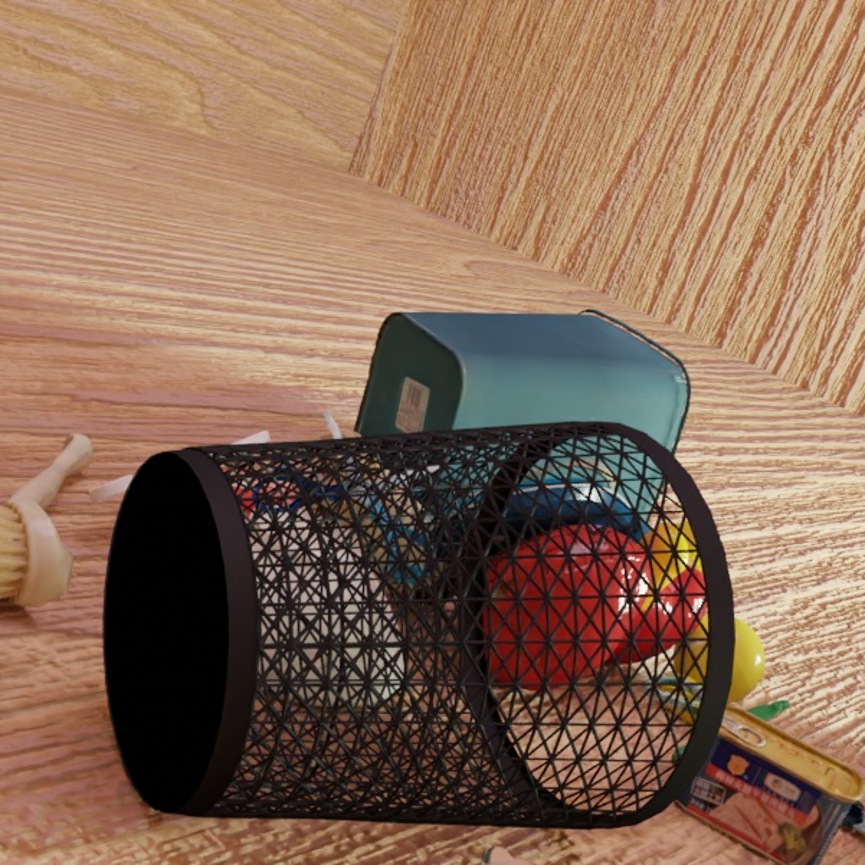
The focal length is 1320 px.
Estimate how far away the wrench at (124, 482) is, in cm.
95.5
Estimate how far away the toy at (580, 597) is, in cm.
89.9
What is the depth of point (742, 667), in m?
0.928
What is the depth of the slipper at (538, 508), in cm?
94.1
